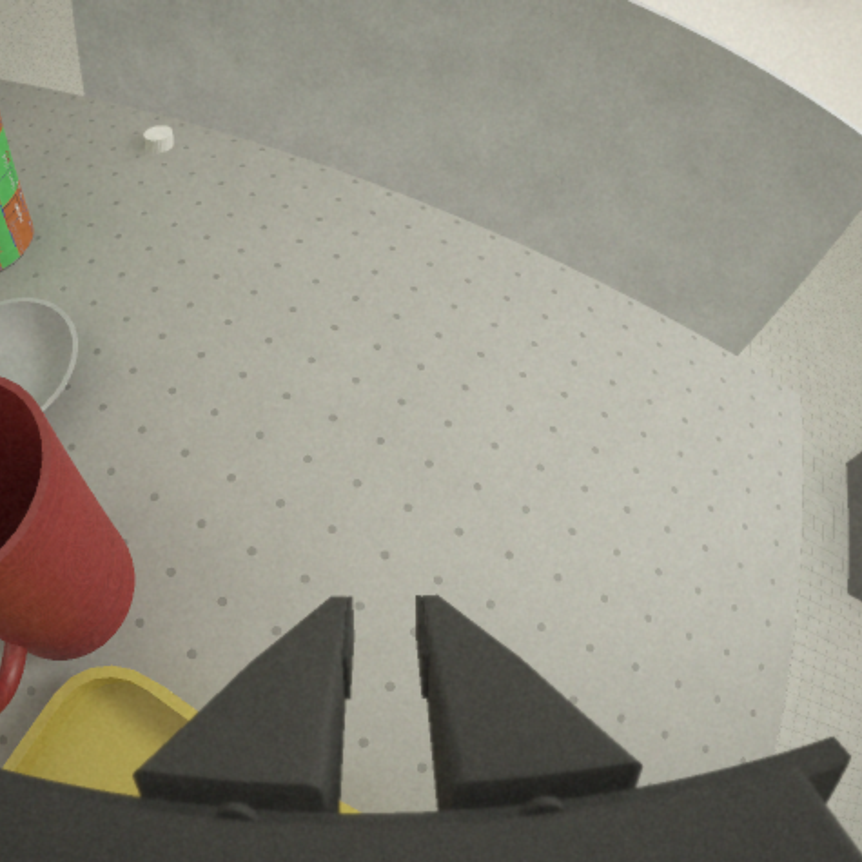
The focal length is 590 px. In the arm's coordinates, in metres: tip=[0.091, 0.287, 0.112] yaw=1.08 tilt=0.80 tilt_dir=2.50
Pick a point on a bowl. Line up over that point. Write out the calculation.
Bowl: at (13, 347)
Going straight down, the gripper lands at: (337, 685)
Error right in the picture ≈ -0.192 m
Error up in the picture ≈ 0.165 m
Picture right, in the arm's axes = (cos(yaw), sin(yaw)) = (cos(1.08), sin(1.08)) = (0.471, 0.882)
Picture up, in the arm's axes = (-sin(yaw), cos(yaw)) = (-0.882, 0.471)
Move = error right × picture right + error up × picture up = -0.192 × (0.471, 0.882) + 0.165 × (-0.882, 0.471) = (-0.236, -0.092) m
Goal = tip + move = (0.091, 0.287) + (-0.236, -0.092) = (-0.145, 0.195) m
Length of the move = √((-0.236)² + (-0.092)²) = 0.253 m
Already lined up (within 0.02 m)? 0.253 ≥ 0.02, so no
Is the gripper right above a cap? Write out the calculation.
Cap: at (158, 138)
Going straight down, the gripper lands at: (337, 685)
Error right in the picture ≈ -0.153 m
Error up in the picture ≈ 0.369 m
Picture right, in the arm's axes = (cos(yaw), sin(yaw)) = (cos(1.08), sin(1.08)) = (0.471, 0.882)
Picture up, in the arm's axes = (-sin(yaw), cos(yaw)) = (-0.882, 0.471)
Move = error right × picture right + error up × picture up = -0.153 × (0.471, 0.882) + 0.369 × (-0.882, 0.471) = (-0.398, 0.039) m
Goal = tip + move = (0.091, 0.287) + (-0.398, 0.039) = (-0.307, 0.326) m
Length of the move = √((-0.398)² + 0.039²) = 0.400 m
Lined up (within 0.02 m)? 0.400 ≥ 0.02, so no
